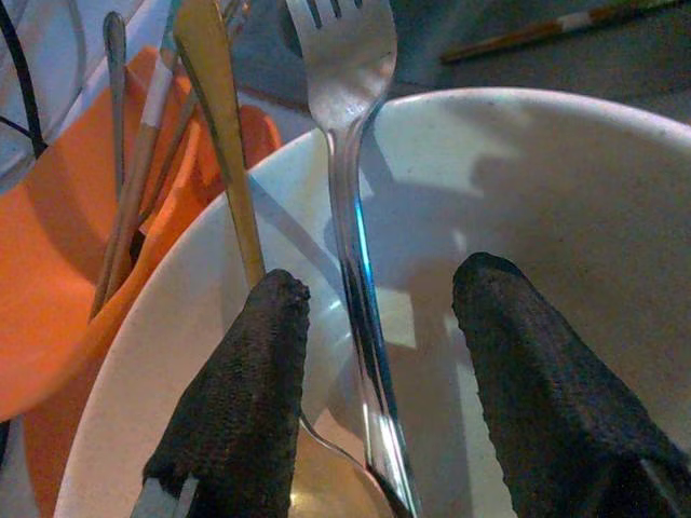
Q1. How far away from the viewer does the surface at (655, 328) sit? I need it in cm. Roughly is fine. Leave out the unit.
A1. 10

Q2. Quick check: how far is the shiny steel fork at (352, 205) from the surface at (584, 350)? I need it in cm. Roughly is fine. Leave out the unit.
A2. 6

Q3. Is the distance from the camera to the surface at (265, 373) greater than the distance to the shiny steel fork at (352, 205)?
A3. Nope.

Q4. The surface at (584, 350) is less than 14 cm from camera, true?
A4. Yep.

